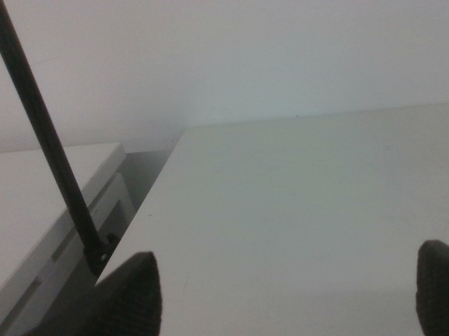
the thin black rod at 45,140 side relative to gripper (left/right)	left
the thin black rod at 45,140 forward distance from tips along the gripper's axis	0.305m
